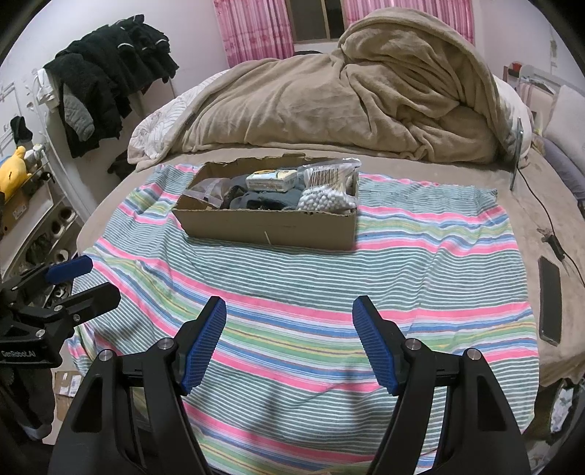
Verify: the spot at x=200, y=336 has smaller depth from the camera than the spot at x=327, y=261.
yes
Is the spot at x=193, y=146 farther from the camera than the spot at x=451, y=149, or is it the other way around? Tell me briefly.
The spot at x=193, y=146, by depth.
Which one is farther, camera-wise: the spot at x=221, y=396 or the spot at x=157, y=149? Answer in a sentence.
The spot at x=157, y=149 is deeper.
